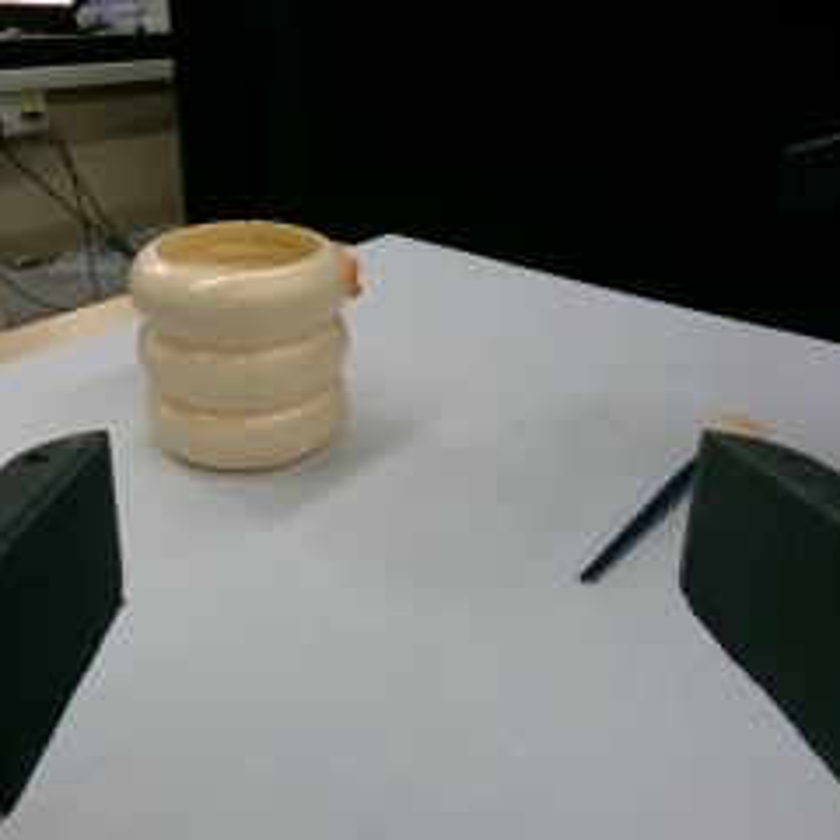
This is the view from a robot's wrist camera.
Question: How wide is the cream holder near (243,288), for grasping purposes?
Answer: 98 mm.

